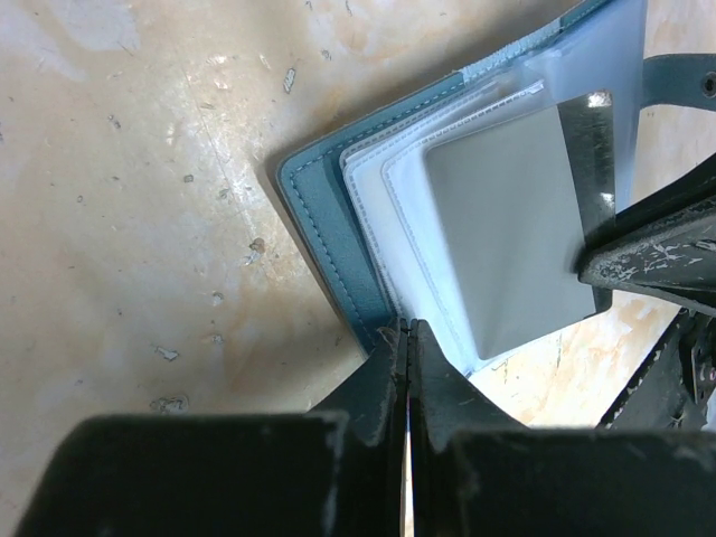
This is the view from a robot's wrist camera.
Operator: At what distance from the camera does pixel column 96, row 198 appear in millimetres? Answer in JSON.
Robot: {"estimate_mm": 103}
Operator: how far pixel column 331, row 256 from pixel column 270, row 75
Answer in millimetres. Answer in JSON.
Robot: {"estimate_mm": 48}
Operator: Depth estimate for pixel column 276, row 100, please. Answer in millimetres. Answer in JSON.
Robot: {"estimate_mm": 120}
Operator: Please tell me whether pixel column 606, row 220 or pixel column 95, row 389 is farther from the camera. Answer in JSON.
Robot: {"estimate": "pixel column 606, row 220"}
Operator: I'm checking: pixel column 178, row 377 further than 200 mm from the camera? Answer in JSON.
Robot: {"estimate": false}
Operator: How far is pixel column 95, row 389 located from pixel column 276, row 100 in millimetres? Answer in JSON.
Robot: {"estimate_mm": 77}
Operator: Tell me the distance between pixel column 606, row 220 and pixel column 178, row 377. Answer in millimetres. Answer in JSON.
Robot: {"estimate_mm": 132}
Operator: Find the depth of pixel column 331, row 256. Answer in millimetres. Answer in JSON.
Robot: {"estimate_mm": 133}
